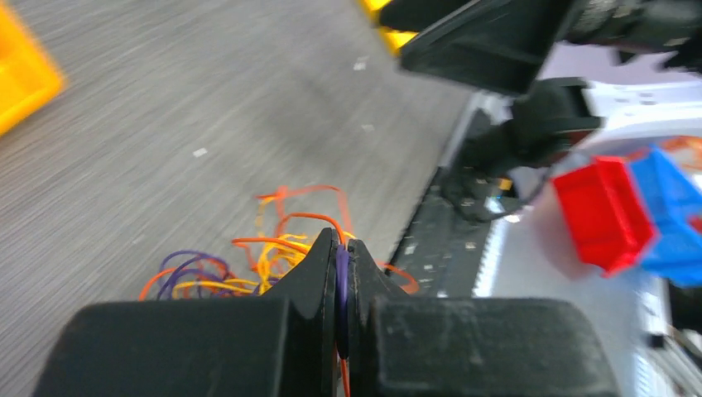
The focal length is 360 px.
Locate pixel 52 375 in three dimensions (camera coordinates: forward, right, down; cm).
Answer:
(3.0, -2.5, 1.5)

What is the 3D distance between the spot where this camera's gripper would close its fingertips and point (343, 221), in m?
0.19

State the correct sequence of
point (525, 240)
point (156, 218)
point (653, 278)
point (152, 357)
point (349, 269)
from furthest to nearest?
point (653, 278), point (525, 240), point (156, 218), point (349, 269), point (152, 357)

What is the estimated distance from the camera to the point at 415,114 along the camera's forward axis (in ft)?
1.51

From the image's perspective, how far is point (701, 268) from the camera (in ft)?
2.08

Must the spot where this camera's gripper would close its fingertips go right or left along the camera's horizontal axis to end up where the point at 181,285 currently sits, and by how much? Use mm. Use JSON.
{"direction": "left", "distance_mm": 113}

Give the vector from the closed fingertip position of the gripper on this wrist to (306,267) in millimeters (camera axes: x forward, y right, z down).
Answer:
(-47, -9, 1)

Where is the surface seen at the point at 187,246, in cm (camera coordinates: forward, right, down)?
(25.5, -11.7, 3.3)

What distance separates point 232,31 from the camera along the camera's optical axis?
343 mm

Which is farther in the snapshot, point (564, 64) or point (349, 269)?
point (564, 64)

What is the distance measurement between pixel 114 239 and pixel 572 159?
0.71m

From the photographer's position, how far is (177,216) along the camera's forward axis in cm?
25.8

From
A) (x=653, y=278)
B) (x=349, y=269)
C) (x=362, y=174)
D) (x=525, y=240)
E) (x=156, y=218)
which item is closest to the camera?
(x=349, y=269)

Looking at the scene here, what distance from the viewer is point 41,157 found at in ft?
0.73

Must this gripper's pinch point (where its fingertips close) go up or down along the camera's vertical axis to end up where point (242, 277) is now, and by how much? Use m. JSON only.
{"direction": "down", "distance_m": 0.041}

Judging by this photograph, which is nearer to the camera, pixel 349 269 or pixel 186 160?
pixel 349 269

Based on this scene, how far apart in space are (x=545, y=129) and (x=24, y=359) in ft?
1.47

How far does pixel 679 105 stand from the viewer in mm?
388

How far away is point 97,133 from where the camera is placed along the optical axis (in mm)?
247

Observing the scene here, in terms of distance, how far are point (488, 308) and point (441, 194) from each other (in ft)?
1.34

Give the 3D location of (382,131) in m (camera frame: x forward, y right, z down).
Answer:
(0.414, 0.036, -0.078)

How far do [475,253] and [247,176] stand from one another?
0.925ft

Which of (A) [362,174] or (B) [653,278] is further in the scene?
(B) [653,278]

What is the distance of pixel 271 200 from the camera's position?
12.02 inches

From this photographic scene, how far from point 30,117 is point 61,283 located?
0.11 meters

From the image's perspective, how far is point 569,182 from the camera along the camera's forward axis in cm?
57.6

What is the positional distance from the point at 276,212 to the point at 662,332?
772 millimetres
